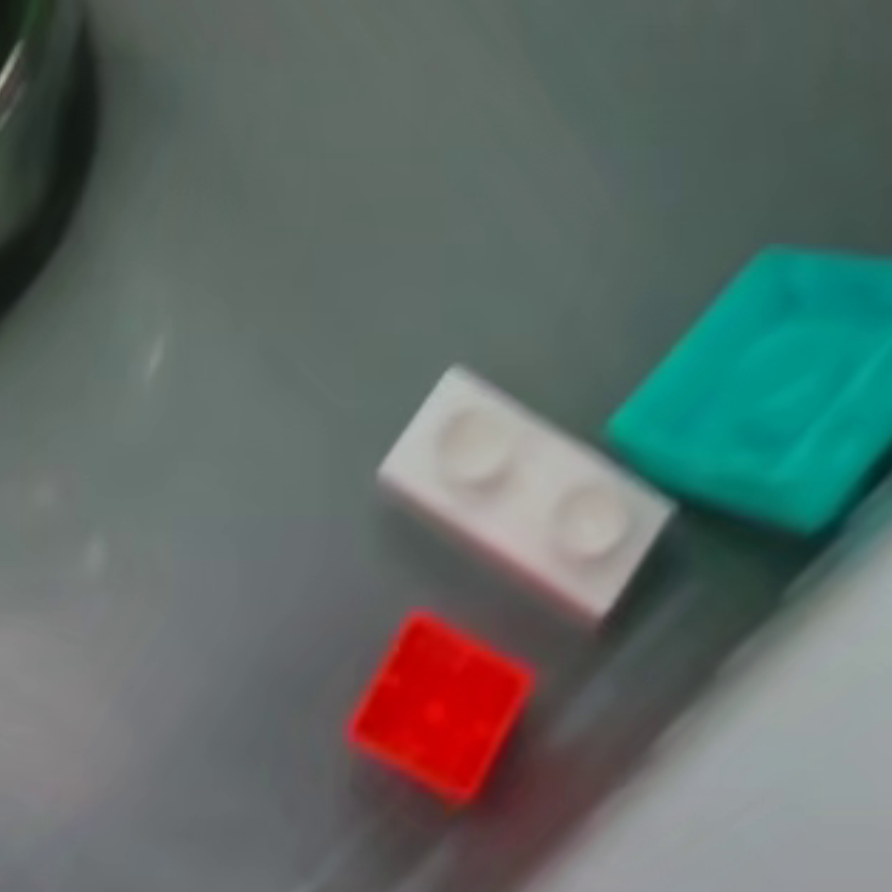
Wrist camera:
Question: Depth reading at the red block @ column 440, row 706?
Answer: 196 millimeters

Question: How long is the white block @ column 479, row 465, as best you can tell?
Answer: 31 millimeters

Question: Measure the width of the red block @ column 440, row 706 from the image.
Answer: 16 millimeters

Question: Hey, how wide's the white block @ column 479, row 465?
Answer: 17 millimeters

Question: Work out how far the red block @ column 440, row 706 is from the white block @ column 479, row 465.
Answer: 29 millimeters

